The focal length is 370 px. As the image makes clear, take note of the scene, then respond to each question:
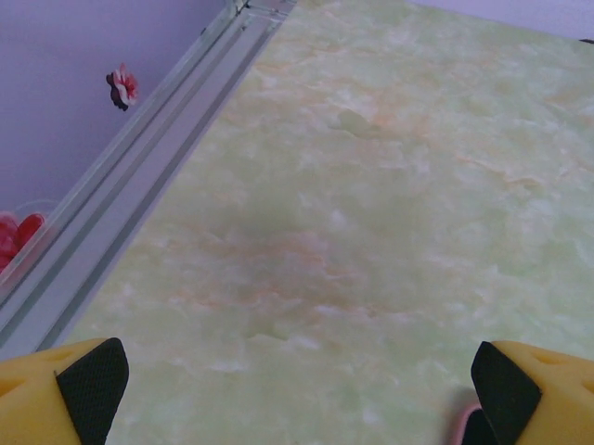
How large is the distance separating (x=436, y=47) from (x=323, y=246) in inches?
10.49

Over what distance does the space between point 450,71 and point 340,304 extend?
0.269 meters

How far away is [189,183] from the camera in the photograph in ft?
0.941

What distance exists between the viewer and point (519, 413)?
77 millimetres

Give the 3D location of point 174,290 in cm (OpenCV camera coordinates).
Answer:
(-8.2, 4.6, 24.3)

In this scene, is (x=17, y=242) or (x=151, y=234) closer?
(x=151, y=234)

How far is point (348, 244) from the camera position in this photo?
10.36 inches

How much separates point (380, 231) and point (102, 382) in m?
0.216

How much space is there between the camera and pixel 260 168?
29.6 cm

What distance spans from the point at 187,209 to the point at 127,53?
0.178 m

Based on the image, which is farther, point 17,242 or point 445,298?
point 17,242

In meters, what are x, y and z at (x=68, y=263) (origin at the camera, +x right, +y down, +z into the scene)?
(-0.172, 0.031, 0.272)

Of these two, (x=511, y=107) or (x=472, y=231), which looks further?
(x=511, y=107)

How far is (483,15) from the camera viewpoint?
0.409 meters

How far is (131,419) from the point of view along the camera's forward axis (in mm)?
205

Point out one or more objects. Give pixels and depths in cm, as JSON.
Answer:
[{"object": "phone case", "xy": [463, 429], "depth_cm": 19.7}, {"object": "aluminium rail", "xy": [140, 177], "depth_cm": 31.2}]

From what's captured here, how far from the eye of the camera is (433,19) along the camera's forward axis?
406mm

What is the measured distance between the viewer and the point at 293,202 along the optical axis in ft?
0.918
